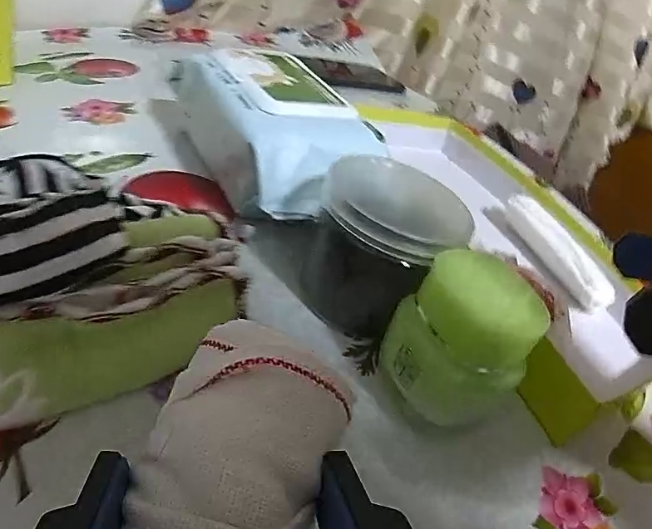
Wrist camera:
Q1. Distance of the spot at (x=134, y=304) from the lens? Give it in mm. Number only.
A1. 150

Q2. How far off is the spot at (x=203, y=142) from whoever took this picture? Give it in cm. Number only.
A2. 30.0

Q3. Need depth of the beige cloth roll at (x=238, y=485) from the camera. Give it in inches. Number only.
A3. 3.7

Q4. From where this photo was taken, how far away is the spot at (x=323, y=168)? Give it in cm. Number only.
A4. 26.0

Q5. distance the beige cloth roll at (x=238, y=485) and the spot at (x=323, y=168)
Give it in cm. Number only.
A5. 19.0

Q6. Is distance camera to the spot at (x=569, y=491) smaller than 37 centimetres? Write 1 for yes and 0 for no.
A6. 1

